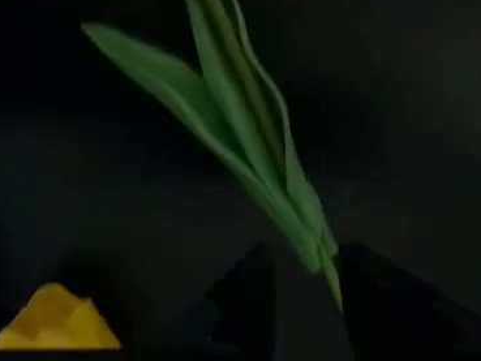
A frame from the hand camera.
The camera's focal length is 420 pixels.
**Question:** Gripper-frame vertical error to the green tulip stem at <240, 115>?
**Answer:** 0.031 m up

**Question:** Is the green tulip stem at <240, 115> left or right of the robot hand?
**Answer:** Left

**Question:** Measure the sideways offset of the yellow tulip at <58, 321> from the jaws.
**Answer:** 0.070 m left

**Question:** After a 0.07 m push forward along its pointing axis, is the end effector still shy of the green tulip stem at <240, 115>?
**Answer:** No

